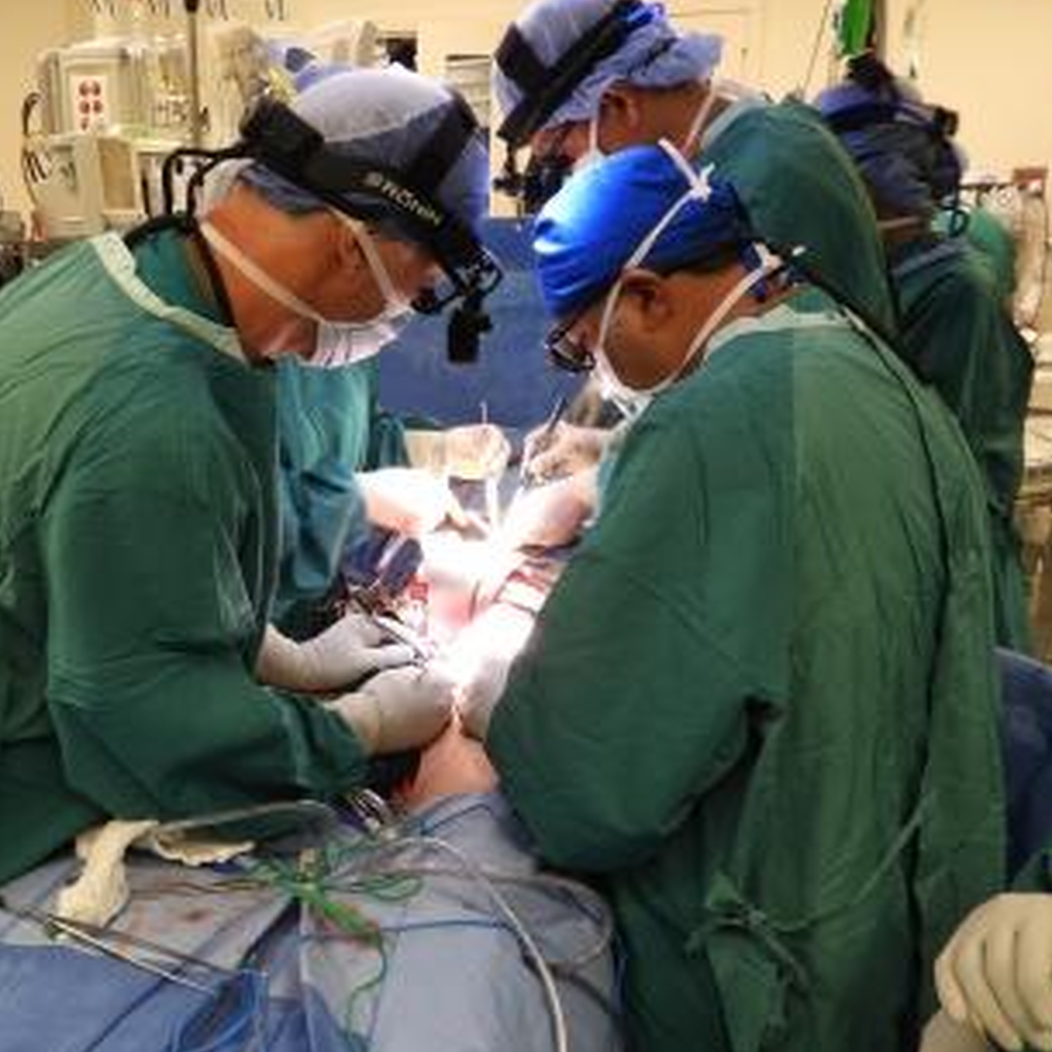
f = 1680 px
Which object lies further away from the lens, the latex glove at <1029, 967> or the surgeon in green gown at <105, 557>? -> The surgeon in green gown.
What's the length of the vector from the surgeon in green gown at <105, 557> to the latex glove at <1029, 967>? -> About 0.84 metres.
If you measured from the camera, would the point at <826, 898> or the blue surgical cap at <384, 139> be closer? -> The point at <826, 898>.
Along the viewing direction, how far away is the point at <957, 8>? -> About 4.81 metres.
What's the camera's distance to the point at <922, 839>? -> About 1.50 metres.
